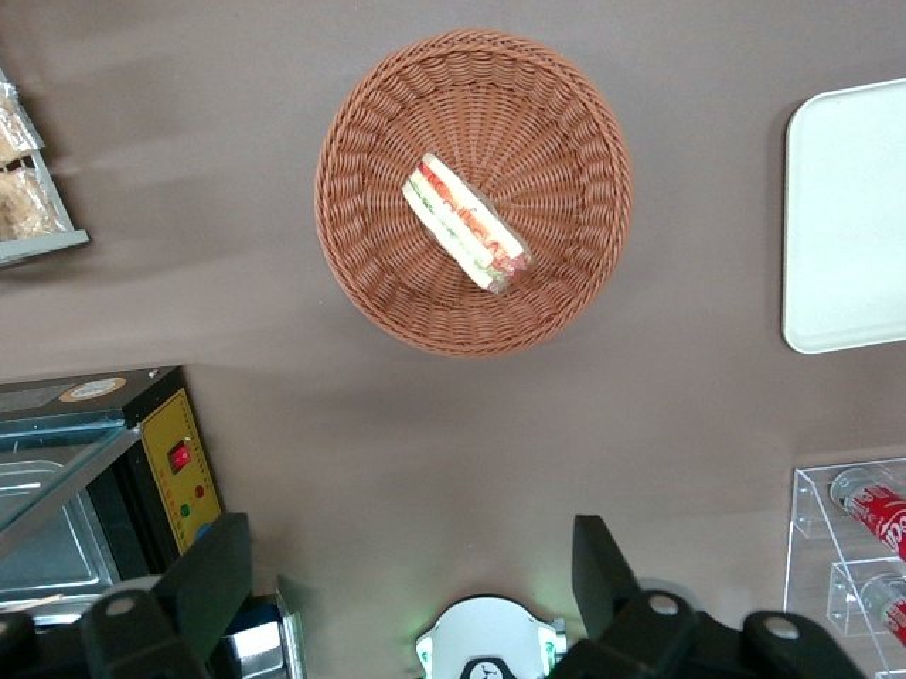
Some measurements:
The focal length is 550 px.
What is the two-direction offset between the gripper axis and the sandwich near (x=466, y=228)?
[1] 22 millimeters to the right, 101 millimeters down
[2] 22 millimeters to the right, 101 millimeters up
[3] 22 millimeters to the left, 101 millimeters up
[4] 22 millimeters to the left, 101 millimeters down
2
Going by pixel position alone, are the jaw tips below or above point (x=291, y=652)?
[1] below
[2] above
2
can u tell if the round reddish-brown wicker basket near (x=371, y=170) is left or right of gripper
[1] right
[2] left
2
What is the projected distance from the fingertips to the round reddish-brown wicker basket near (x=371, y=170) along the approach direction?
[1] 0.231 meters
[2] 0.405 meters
2
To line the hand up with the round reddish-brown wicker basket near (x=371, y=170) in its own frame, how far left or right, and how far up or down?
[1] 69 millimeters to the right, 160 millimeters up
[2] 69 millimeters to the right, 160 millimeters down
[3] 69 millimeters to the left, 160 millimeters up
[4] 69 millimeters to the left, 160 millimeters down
3
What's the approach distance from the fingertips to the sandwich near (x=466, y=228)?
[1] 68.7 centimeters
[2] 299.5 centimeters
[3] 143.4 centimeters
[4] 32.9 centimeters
4
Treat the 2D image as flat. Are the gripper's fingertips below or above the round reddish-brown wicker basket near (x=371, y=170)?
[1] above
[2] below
2
